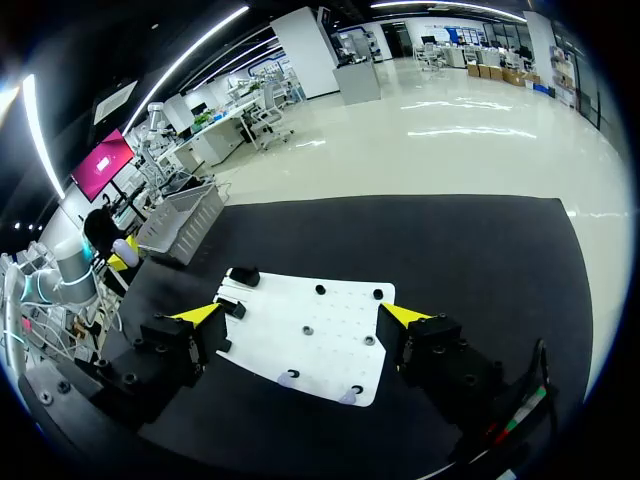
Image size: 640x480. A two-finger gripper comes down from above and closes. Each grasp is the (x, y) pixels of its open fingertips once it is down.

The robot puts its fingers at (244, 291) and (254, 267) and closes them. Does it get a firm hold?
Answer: Yes

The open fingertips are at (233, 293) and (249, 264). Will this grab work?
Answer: Yes

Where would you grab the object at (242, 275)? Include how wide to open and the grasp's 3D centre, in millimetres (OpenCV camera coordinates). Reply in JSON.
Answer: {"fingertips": [[245, 296], [252, 265]], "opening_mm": 64, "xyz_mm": [-100, 80, 346]}

